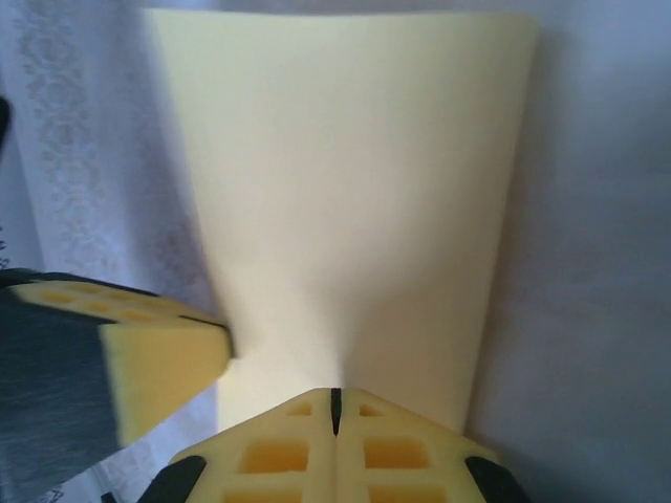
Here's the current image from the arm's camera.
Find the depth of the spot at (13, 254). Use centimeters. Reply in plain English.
Measured from the camera, the spot at (13, 254) is 56.3 cm away.

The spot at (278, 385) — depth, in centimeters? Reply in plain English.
The estimated depth of the spot at (278, 385) from the camera is 12.1 cm.

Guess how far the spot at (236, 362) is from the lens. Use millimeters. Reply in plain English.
In camera coordinates, the spot at (236, 362) has a depth of 141 mm.

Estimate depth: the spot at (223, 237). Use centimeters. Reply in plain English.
The spot at (223, 237) appears at a camera distance of 12.9 cm.

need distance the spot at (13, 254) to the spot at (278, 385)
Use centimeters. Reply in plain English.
The straight-line distance between the spot at (13, 254) and the spot at (278, 385) is 61.7 cm.

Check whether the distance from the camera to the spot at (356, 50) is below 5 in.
Yes

